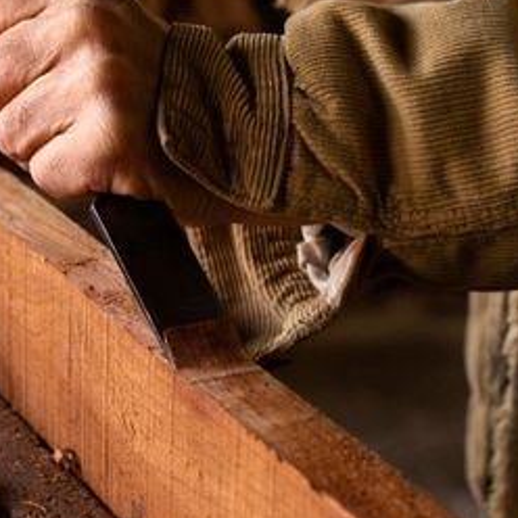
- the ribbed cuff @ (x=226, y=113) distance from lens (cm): 88.9
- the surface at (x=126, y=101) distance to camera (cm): 88.9
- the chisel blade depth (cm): 94.6
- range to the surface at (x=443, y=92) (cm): 88.7
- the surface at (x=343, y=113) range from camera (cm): 88.1
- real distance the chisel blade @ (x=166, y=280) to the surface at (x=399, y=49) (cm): 13.7
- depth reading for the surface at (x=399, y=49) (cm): 90.0
